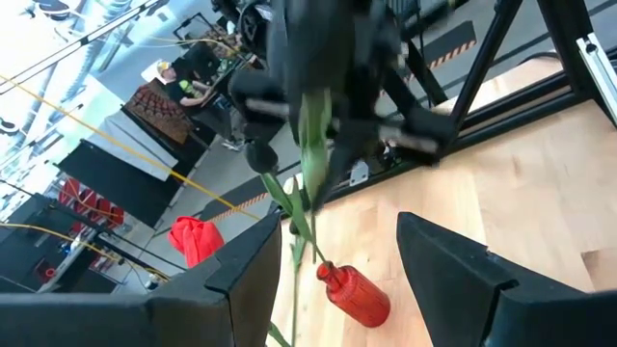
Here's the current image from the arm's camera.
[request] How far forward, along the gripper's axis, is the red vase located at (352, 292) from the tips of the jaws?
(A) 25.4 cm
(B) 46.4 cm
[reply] A
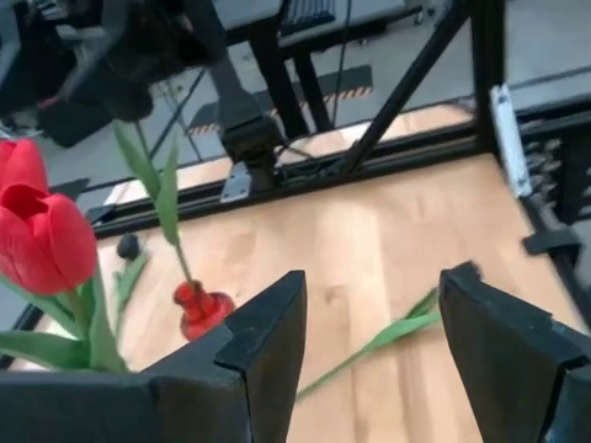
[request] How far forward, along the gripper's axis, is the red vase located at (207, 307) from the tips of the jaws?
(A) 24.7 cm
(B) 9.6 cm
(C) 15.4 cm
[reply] A
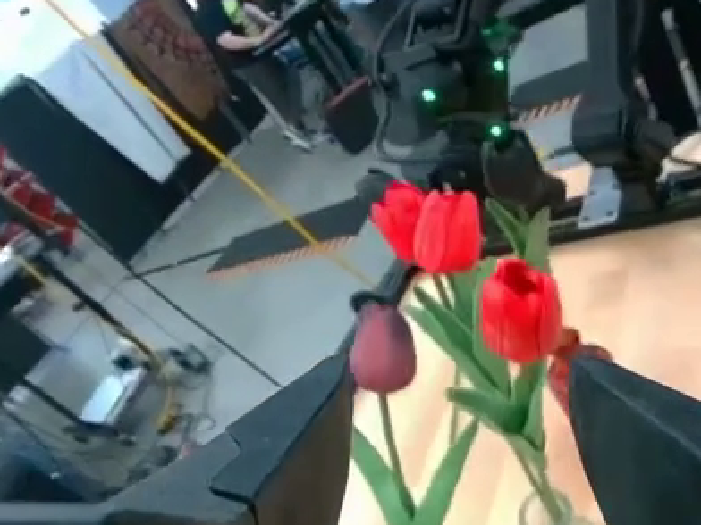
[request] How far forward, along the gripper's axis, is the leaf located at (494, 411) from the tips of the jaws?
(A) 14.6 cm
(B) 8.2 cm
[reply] A
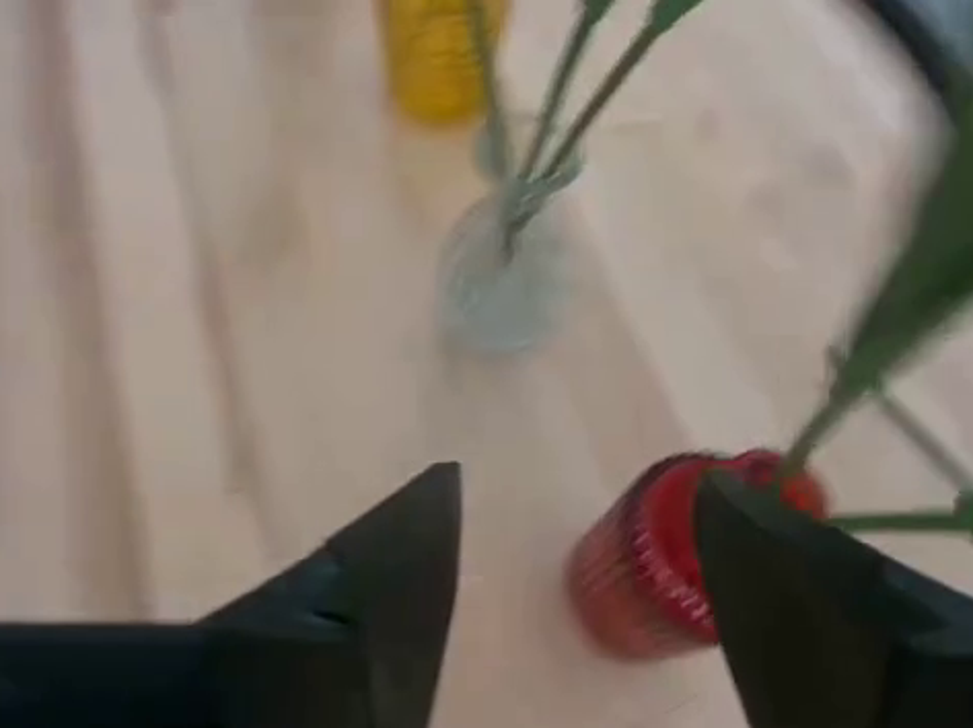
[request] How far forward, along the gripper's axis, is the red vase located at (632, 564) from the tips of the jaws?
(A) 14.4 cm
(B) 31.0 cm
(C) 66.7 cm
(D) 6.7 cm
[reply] D
